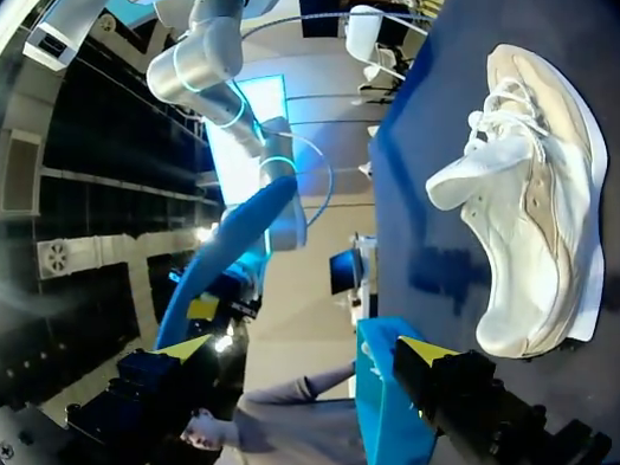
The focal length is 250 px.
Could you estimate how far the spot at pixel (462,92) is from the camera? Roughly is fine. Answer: 30 cm or so.
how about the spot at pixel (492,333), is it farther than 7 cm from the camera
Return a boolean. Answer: true
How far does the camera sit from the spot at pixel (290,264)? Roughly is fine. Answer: The spot at pixel (290,264) sits about 249 cm away.
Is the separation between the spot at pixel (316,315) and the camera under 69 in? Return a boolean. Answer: false
